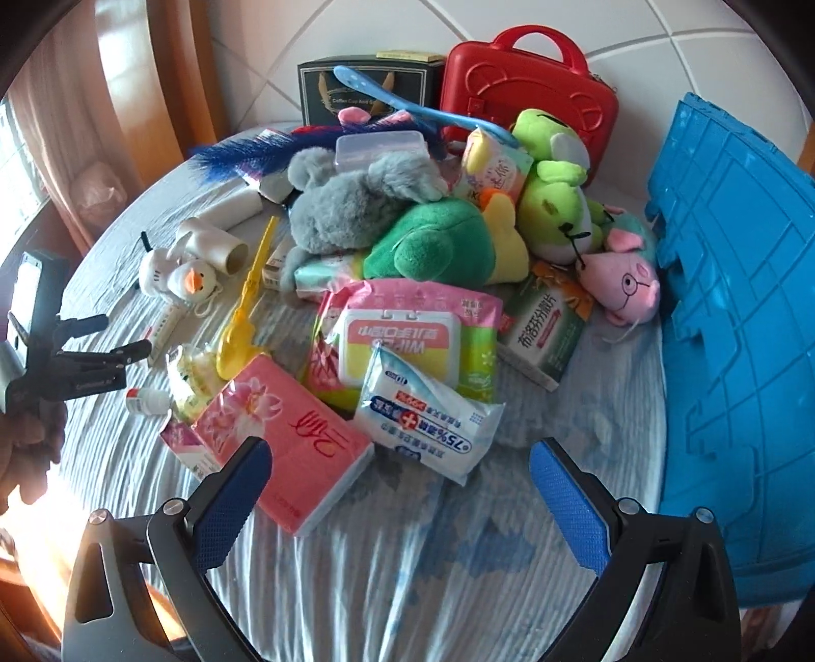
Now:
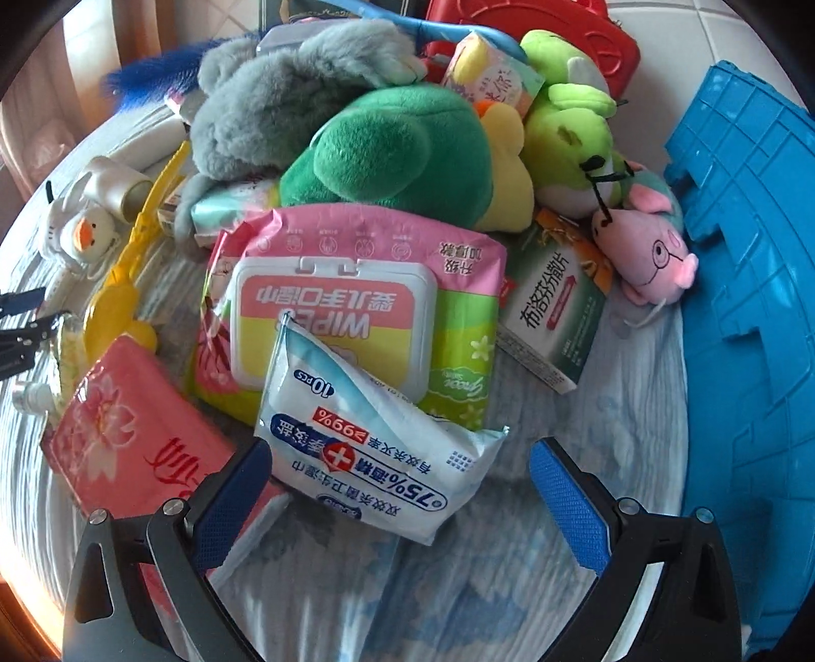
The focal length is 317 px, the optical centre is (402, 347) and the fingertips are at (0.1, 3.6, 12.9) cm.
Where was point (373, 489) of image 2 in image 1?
[428, 439]
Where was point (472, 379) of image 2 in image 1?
[484, 376]
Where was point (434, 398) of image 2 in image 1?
[462, 388]
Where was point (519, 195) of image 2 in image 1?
[517, 255]
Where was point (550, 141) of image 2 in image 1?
[538, 211]
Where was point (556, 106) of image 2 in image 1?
[543, 180]
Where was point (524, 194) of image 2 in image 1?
[520, 254]
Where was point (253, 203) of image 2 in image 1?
[342, 272]
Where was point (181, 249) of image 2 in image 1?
[283, 298]
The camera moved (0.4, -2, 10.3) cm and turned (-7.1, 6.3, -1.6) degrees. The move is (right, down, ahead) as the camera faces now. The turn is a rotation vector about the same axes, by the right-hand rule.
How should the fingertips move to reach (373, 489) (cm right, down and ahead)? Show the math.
Match in image 1: (428, 439)
Lens distortion: small
Without the rotation = (428, 439) rotated by (7.1, -6.3, 1.6) degrees = (391, 398)
Parallax in y = 398 - 489 = -91 px
Pixels from centre = 398 - 347 = 51 px
Depth = (focal length * move down - pixels from centre * move ahead) / parallax = (317 * (-2) - 51 * 10.3) / (-91) = (-634 - 525.3) / (-91) = -1159.3 / (-91) = 12.7 cm
Right of the camera: about -1.3 cm
Down from the camera: about 6.1 cm
Offset = (right, down, depth) - fingertips = (-1.3, 6.1, 12.7) - (0.1, 3.6, 12.9) = (-1.4, 2.5, -0.2) cm
Between the fingers? no
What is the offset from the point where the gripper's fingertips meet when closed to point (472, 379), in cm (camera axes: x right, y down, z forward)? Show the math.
Match in image 1: (484, 376)
Lens distortion: small
Without the rotation = (484, 376) rotated by (7.1, -6.3, 1.6) degrees = (447, 338)
Parallax in y = 338 - 379 = -41 px
Pixels from centre = 338 - 347 = -9 px
Depth = (focal length * move down - pixels from centre * move ahead) / parallax = (317 * (-2) - (-9) * 10.3) / (-41) = (-634 - (-92.7)) / (-41) = -541.3 / (-41) = 13.2 cm
Right of the camera = (x - centre x) * depth / focal length = (472 - 402) * 13.2 / 317 = 2.9 cm
Down from the camera = (y - centre y) * depth / focal length = (379 - 347) * 13.2 / 317 = 1.3 cm
Offset = (right, down, depth) - fingertips = (2.9, 1.3, 13.2) - (0.1, 3.6, 12.9) = (2.8, -2.3, 0.3) cm
Between the fingers? no
